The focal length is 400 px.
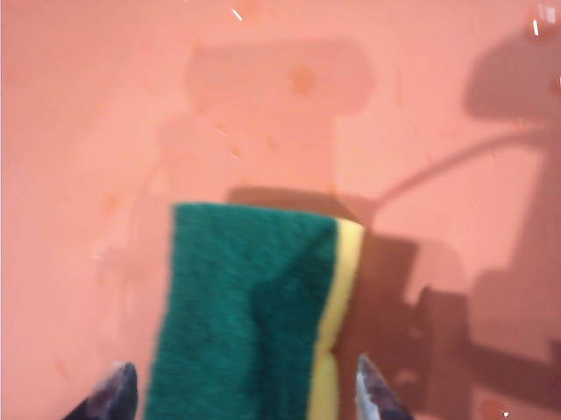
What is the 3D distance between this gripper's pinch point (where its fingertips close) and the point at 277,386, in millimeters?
48

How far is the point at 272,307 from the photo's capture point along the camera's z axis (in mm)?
139

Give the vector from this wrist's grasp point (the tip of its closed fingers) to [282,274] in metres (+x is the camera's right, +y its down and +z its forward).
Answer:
(0.008, -0.014, 0.043)

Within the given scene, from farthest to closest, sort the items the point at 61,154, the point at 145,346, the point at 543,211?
the point at 61,154
the point at 145,346
the point at 543,211

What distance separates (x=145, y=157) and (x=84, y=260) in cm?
7.0

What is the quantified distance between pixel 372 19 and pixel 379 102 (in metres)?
0.036

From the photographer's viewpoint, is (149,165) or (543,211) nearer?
(543,211)

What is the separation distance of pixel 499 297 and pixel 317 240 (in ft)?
0.200

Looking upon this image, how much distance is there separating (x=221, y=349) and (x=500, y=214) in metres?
0.106

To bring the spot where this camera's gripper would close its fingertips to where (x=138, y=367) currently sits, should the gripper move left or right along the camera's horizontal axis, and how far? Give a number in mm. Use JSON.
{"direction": "left", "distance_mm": 63}

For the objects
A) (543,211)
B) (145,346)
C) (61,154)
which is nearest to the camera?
(543,211)

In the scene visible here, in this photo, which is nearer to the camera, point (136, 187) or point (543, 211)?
point (543, 211)

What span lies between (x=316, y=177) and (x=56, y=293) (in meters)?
0.174

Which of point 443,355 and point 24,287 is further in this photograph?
point 24,287

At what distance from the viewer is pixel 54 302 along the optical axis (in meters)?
0.234

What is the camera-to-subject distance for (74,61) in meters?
0.256

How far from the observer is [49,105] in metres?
0.263

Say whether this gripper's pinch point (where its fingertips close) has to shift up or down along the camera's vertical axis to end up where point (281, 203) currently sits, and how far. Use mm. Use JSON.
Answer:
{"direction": "up", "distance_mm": 39}

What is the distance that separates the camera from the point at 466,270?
13.4 centimetres

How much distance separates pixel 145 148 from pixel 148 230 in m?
0.045

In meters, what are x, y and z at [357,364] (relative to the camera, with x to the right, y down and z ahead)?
(0.026, 0.057, 0.147)

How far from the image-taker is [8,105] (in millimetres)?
288

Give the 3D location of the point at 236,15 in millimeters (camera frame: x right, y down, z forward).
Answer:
(-24, -96, 198)

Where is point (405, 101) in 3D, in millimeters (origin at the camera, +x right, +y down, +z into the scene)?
(46, -41, 152)

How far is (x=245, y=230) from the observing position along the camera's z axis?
0.476ft

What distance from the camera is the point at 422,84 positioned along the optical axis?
150 mm

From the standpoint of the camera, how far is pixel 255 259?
5.57 inches
